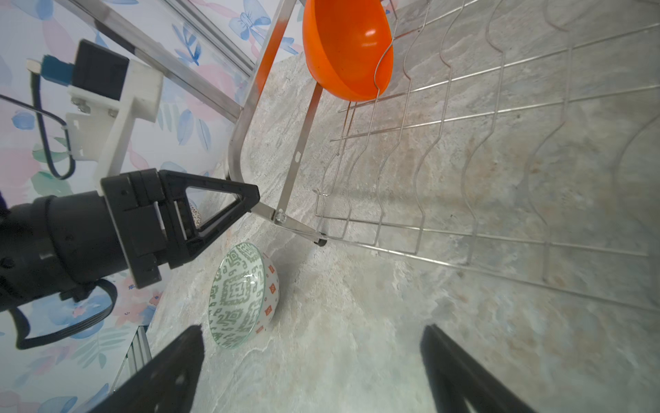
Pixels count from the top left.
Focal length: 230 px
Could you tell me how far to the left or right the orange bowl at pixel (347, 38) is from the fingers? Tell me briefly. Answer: 1.6 inches to the right or so.
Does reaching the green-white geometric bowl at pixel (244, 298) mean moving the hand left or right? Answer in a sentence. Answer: Pretty sure it's left.
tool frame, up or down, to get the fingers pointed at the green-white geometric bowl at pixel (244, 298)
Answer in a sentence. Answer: Move the gripper down.
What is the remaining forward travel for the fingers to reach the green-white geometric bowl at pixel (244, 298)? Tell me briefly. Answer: Approx. 7.3 inches.
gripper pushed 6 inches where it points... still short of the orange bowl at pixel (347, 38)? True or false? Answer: True.
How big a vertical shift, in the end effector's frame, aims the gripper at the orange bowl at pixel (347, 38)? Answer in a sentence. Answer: Jog 5.0 inches up.
